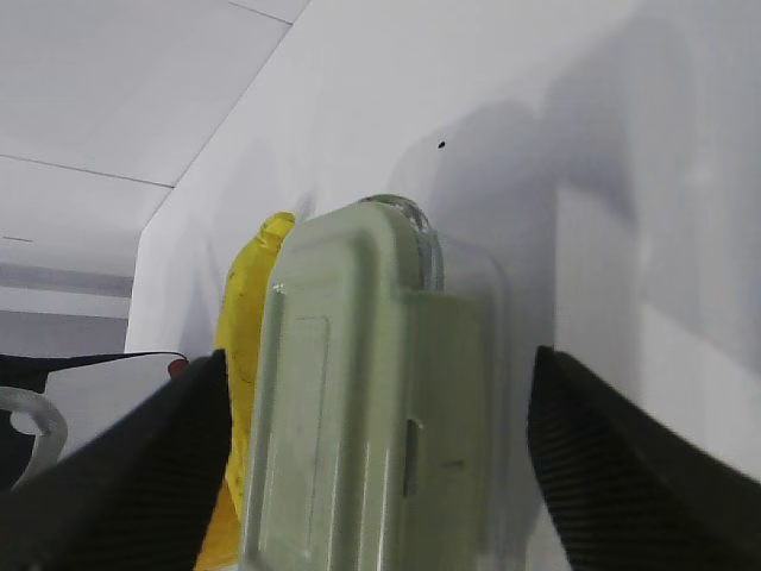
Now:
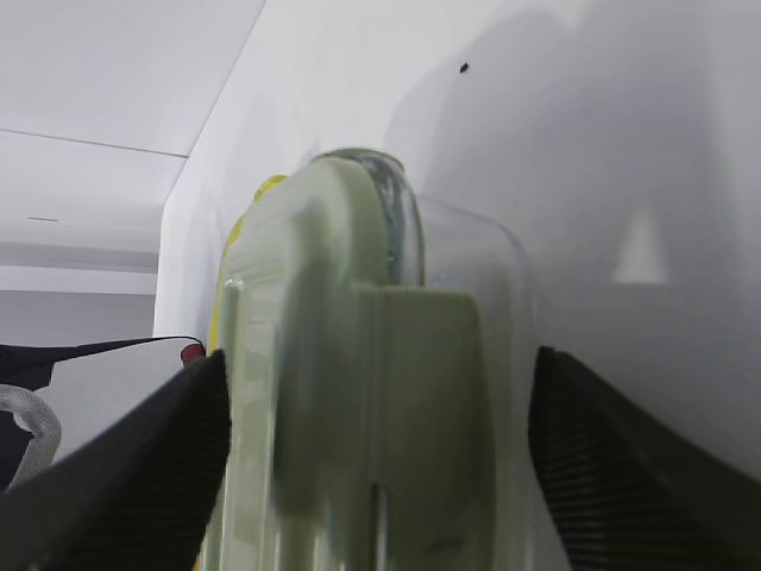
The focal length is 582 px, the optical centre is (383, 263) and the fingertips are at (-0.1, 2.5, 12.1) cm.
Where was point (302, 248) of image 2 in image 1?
[354, 262]
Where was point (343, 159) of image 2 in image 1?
[382, 203]
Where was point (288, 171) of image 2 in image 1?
[290, 209]
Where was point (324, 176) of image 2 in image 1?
[370, 214]
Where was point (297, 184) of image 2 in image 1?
[343, 219]
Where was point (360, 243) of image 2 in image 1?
[402, 260]
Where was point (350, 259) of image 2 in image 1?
[395, 271]
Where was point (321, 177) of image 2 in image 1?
[368, 215]
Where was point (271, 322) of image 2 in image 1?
[321, 317]
